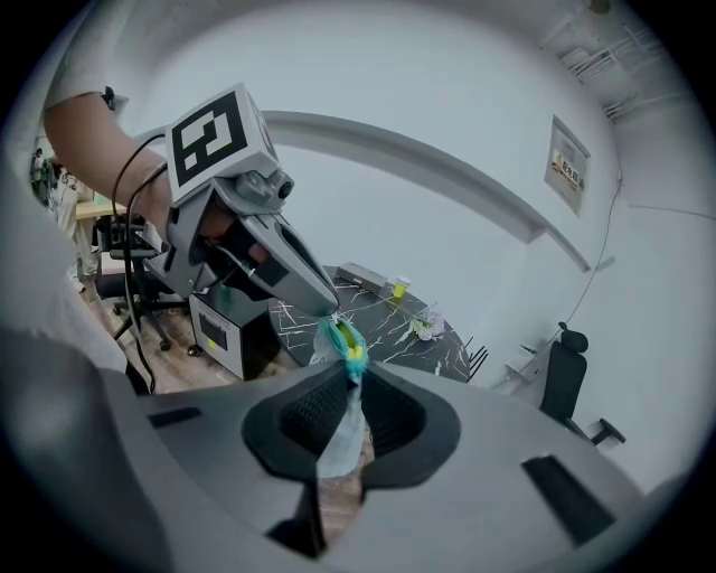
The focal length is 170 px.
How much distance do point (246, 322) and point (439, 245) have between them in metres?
1.069

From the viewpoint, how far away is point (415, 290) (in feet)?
3.378

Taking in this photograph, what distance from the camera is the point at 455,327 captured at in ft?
3.520

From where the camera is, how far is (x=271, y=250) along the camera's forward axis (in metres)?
0.103

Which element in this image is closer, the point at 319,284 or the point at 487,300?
the point at 319,284

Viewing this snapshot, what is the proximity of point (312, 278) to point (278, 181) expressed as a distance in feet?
0.296

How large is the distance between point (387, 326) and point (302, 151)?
1.077m

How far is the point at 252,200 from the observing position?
10.4 centimetres

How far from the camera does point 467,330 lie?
3.508 feet

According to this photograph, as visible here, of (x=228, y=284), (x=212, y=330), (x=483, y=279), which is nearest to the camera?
(x=228, y=284)

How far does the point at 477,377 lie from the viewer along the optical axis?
110.7 cm

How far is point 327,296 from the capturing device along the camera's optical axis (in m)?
0.136

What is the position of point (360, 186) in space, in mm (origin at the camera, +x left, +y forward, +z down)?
(-14, 883, -537)

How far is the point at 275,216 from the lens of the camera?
0.146 metres

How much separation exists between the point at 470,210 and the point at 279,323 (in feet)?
3.574

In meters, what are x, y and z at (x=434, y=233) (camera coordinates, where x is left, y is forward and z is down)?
(-0.441, 0.909, -0.277)

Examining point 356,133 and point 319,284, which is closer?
point 319,284

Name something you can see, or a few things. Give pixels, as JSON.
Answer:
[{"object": "zipper pouch", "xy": [338, 442]}]
